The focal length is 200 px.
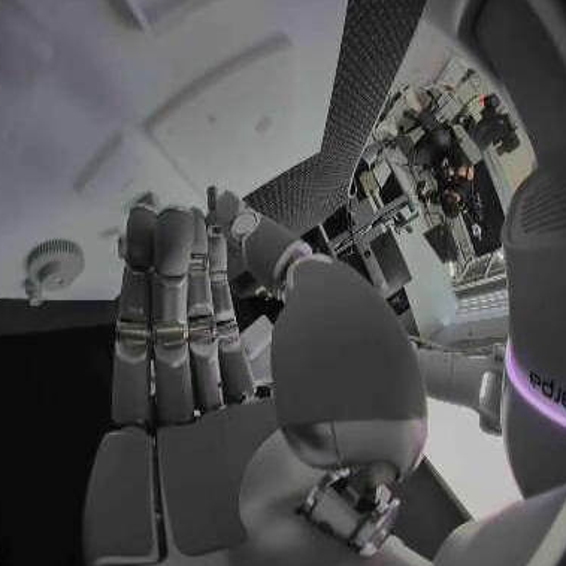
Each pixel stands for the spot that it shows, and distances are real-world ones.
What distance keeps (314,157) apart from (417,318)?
360.3 centimetres

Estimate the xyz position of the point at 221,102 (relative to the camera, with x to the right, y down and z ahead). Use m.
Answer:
(-0.041, -0.104, 0.116)

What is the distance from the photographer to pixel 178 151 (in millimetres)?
131

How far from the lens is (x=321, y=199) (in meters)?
0.460

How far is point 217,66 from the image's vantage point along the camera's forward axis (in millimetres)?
93

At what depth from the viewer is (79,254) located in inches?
5.06

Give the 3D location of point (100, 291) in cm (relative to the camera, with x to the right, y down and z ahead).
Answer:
(-26.4, 1.1, 21.3)

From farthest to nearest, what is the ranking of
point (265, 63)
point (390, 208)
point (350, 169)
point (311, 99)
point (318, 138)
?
1. point (390, 208)
2. point (350, 169)
3. point (318, 138)
4. point (311, 99)
5. point (265, 63)

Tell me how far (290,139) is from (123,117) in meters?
0.169

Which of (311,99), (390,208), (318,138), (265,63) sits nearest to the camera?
(265,63)

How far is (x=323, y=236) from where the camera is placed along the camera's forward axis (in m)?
1.194

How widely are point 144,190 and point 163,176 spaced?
20mm

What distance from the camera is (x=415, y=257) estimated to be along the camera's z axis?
290.5cm

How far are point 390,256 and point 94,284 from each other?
146.0 cm

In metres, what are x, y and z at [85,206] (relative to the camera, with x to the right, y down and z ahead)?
(-0.158, -0.051, 0.106)

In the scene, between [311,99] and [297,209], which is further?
[297,209]

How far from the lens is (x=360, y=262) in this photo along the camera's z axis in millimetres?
1233

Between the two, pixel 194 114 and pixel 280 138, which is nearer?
pixel 194 114

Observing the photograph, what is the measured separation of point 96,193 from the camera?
0.345 ft

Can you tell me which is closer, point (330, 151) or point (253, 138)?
point (253, 138)

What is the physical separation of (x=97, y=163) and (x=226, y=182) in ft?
0.446

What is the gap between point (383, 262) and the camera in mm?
1239

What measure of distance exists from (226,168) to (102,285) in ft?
0.718
